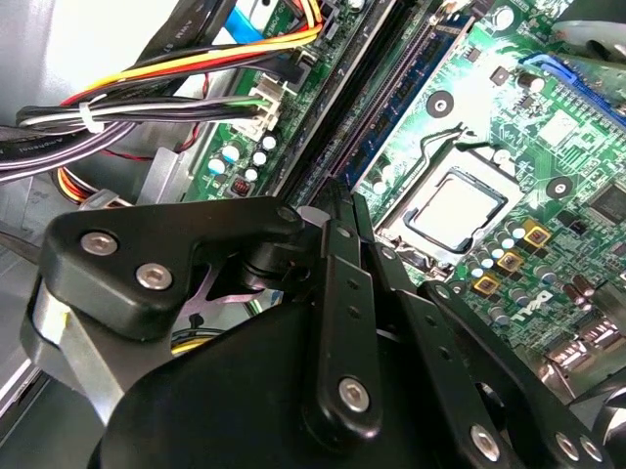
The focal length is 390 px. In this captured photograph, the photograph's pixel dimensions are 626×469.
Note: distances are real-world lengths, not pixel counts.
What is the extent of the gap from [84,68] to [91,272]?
15.9 centimetres

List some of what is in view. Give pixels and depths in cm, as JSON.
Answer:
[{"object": "processor socket", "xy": [455, 205], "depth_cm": 18.9}]

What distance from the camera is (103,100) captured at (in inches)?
4.76

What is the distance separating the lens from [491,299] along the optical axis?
0.738ft

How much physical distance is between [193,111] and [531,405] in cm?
12.7

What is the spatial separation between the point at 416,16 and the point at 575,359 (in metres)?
0.22

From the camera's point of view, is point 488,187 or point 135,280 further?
point 488,187

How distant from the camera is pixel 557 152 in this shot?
179 mm

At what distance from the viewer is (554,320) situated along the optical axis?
232mm

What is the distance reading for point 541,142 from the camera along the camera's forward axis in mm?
176

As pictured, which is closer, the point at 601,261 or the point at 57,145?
the point at 57,145

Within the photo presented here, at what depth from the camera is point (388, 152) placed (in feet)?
0.59

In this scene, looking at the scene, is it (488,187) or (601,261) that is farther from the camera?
(601,261)

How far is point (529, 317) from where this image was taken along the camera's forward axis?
0.23m

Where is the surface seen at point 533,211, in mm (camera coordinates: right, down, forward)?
(112, -10, 194)

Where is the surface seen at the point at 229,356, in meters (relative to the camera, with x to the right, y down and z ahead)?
(-0.015, 0.023, 0.070)

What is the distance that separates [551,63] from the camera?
147mm

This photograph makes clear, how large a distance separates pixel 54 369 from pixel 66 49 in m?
0.16
